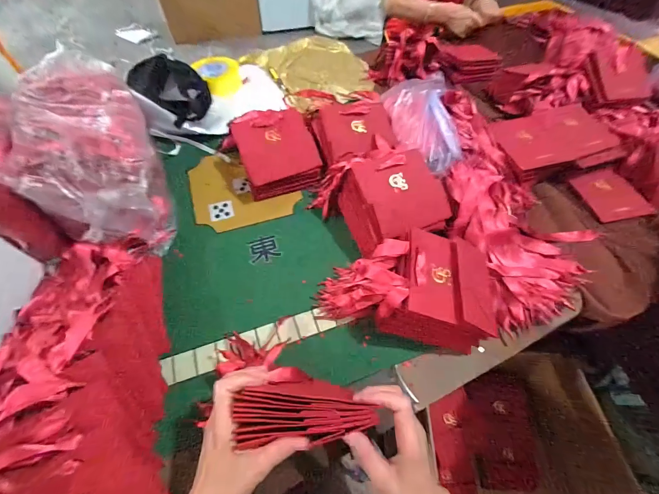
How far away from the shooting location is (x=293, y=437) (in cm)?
29.6

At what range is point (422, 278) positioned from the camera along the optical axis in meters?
0.40

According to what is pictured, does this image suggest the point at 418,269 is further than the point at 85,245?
No

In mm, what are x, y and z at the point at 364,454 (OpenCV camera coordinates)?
(36, 212, 302)

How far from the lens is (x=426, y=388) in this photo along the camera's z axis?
1.410 feet

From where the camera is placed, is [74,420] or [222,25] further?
[222,25]

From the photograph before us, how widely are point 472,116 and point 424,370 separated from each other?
511 mm

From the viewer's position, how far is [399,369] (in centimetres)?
44.3

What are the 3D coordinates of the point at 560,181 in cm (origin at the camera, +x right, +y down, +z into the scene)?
(49.7, -14.1, 63.8)

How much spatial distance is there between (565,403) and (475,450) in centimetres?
29.9

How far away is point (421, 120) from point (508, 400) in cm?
76.1

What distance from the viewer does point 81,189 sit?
422 mm

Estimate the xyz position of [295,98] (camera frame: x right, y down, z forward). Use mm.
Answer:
(-87, -381, 761)

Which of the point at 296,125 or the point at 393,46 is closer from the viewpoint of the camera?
the point at 296,125

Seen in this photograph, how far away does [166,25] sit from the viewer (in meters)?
1.98

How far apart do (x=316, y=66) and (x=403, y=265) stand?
2.405 ft

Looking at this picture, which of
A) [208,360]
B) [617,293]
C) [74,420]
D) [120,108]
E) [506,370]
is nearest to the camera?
[74,420]

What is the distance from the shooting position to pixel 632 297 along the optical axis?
52.1 cm

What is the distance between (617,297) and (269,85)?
0.91 meters

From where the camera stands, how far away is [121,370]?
1.212 ft

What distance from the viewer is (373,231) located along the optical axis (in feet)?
1.60

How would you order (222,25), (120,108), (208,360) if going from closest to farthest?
(208,360) < (120,108) < (222,25)

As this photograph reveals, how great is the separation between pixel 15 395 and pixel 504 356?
61.6cm
